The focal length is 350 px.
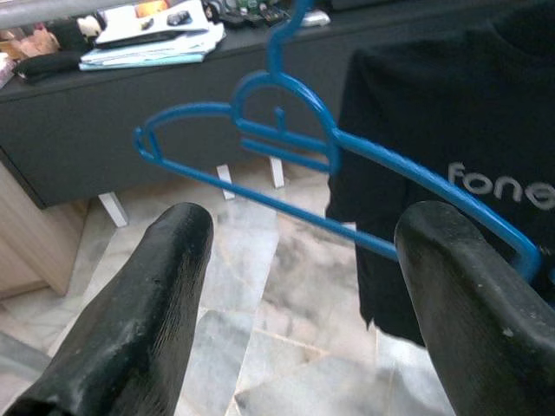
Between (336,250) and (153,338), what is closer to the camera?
(153,338)

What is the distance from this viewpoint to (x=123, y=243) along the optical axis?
112.8cm

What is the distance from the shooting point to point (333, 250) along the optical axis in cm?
102.4

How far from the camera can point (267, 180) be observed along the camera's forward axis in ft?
4.227

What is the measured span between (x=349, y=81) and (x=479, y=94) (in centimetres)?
11.8

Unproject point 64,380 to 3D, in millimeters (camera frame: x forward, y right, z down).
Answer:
(61, -38, 30)

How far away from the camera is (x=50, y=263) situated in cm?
96.1

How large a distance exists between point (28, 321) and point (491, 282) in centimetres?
116.1

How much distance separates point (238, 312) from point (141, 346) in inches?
34.46

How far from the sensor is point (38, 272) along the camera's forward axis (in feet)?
3.011

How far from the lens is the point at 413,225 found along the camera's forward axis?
92mm

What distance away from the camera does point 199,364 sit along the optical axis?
0.804 metres

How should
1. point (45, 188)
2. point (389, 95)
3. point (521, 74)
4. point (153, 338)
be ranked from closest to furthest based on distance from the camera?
point (153, 338), point (521, 74), point (389, 95), point (45, 188)

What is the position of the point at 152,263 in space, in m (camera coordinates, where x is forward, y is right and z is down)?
(0.069, -0.025, 0.010)

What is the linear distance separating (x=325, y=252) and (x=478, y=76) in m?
0.774

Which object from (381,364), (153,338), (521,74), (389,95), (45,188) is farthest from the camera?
(45,188)

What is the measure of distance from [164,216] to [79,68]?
0.971m

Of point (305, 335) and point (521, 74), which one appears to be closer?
point (521, 74)

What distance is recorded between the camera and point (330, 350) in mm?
801

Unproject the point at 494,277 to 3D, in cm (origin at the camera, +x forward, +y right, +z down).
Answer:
(6.7, 4.1, 1.3)

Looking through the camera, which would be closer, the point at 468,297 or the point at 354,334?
the point at 468,297

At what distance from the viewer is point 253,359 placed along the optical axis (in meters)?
0.802

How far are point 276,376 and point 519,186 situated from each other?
0.633m
